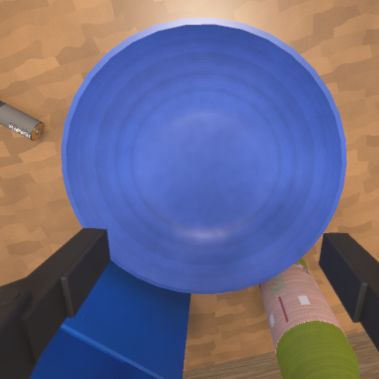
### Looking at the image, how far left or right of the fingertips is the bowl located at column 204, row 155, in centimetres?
0.8 centimeters to the left

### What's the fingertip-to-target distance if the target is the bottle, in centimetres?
9.8 centimeters

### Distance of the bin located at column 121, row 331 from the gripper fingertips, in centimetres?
11.2 centimeters

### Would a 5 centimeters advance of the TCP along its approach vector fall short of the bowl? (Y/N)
Y

